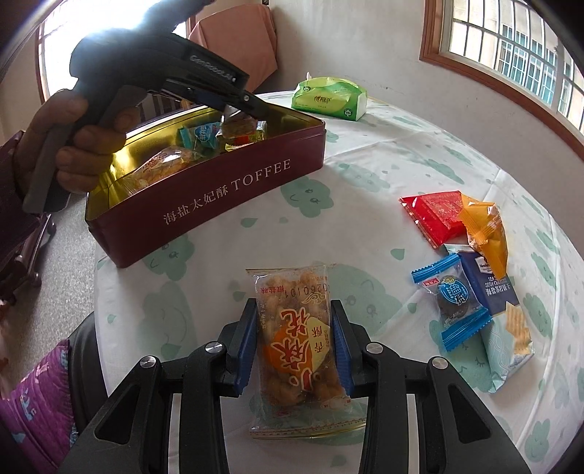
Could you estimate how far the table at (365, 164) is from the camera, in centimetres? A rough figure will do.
25 cm, roughly.

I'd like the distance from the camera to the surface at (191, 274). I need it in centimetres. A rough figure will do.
I'd estimate 15 cm.

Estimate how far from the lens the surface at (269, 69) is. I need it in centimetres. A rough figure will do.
The depth is 168 cm.

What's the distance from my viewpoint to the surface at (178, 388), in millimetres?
The camera is 62 mm from the surface at (178, 388).

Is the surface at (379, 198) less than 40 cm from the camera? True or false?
True.

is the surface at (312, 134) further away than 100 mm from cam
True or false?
True.

